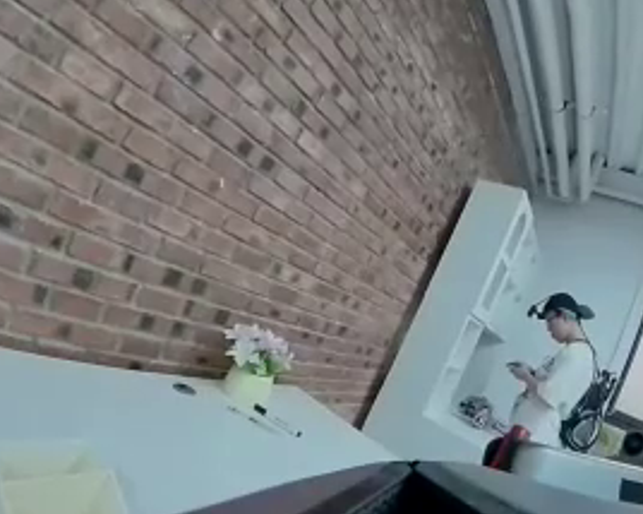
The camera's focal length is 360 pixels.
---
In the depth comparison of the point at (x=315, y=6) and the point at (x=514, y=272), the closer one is the point at (x=315, y=6).
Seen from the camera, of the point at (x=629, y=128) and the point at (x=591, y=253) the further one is the point at (x=591, y=253).
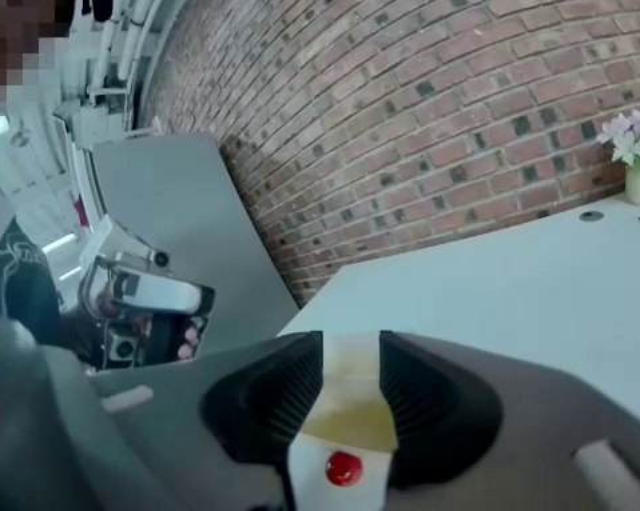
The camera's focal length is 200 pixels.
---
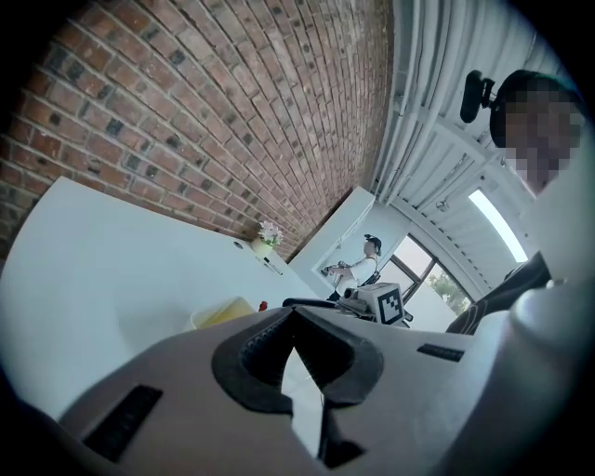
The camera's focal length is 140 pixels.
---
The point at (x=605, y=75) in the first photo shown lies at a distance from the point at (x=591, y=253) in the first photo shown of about 1.31 metres.
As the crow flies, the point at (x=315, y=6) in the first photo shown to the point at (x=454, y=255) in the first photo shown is 1.17 metres.
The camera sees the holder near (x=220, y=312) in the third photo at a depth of 0.22 metres.
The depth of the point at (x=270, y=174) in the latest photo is 0.65 metres.
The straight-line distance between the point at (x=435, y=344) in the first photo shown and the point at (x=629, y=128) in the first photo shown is 2.02 metres.
